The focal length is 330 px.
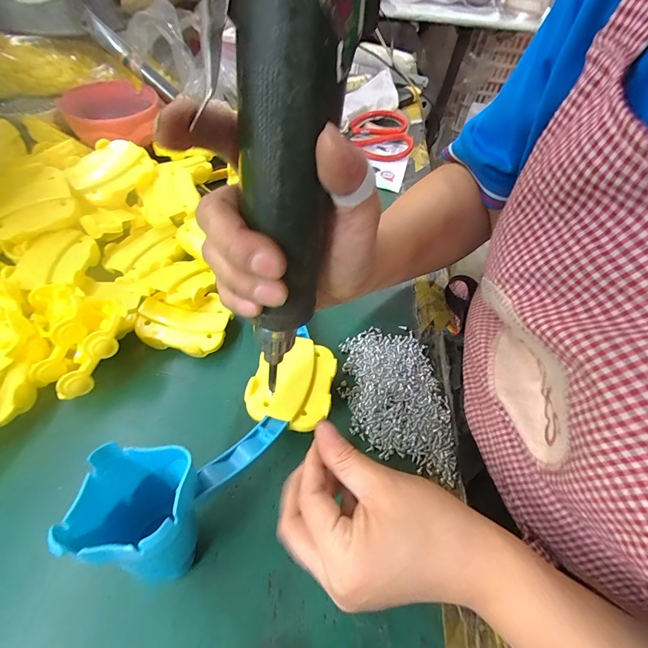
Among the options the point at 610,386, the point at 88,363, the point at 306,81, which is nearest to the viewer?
the point at 306,81

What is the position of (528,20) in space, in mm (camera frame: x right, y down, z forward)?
(464, -687, 753)

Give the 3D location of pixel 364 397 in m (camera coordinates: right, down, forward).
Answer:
(0.037, 0.067, 0.305)

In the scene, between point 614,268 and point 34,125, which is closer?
point 614,268

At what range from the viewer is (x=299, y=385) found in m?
0.259

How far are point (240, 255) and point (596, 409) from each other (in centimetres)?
16.6

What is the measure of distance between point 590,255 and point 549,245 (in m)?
0.023

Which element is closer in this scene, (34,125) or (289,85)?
(289,85)

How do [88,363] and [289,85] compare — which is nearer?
[289,85]

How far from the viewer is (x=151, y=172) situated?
376 millimetres

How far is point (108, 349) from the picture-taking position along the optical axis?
0.260m

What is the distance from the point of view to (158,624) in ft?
0.713

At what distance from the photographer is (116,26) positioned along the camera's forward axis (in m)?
0.464

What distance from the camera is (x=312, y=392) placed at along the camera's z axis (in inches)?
10.19

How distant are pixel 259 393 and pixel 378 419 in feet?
0.364

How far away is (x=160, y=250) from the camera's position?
367mm

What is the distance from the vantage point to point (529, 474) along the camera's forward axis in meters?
0.217

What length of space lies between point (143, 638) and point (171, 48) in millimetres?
682

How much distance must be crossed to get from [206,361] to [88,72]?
1.452 ft

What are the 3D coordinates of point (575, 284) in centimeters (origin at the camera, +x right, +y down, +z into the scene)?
(12.1, -1.9, 16.0)

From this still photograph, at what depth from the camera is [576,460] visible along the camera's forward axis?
0.158 m

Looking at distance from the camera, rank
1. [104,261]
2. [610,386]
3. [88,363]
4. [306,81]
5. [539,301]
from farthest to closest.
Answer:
1. [104,261]
2. [88,363]
3. [539,301]
4. [610,386]
5. [306,81]

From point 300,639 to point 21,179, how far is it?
1.490 feet
